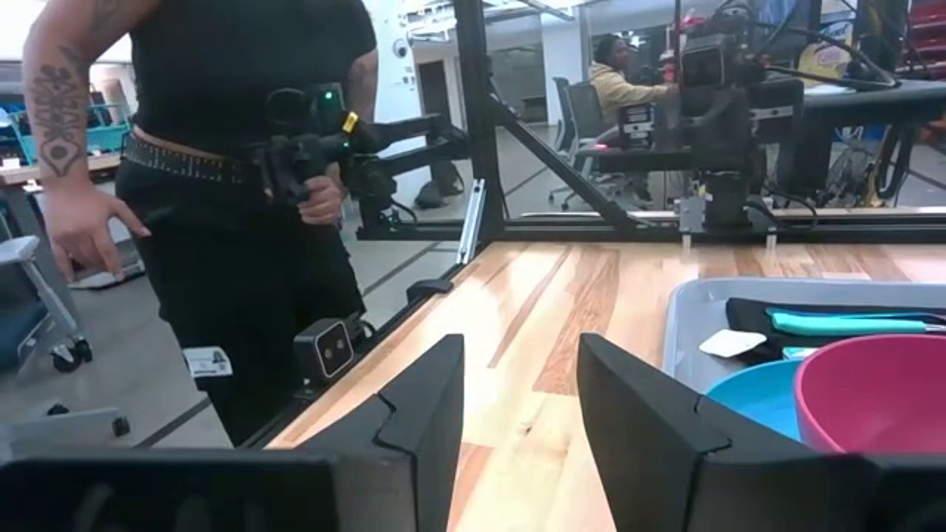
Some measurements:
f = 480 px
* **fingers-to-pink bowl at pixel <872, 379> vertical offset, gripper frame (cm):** down 9.2
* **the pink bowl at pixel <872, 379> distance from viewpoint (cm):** 25.9
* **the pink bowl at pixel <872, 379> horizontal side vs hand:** right
